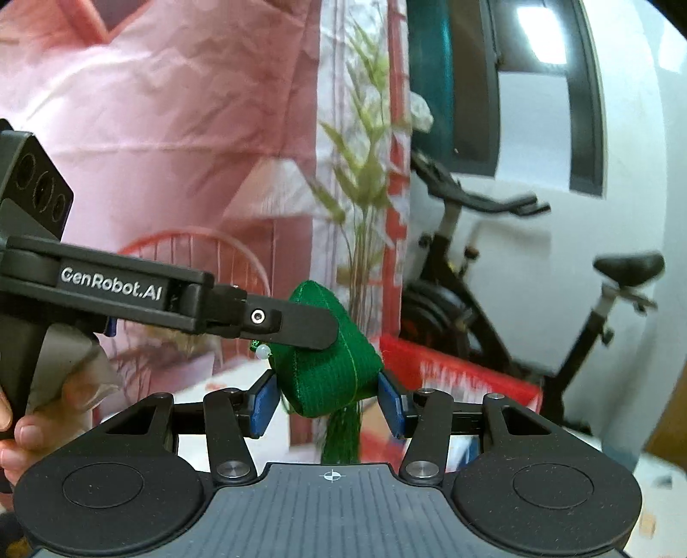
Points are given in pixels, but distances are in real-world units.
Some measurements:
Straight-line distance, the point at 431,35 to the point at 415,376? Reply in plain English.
The point at 431,35 and the point at 415,376 are 169.2 cm apart.
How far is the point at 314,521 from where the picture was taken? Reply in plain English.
The point at 314,521 appears at a camera distance of 4.7 cm.
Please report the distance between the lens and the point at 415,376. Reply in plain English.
The point at 415,376 lies at roughly 51.9 cm from the camera.
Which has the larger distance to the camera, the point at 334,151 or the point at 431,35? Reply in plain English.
Of the point at 334,151 and the point at 431,35, the one farther from the camera is the point at 431,35.
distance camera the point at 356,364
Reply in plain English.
The distance between the lens and the point at 356,364 is 14.2 cm.
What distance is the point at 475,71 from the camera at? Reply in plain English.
Measured from the camera, the point at 475,71 is 109.5 cm away.
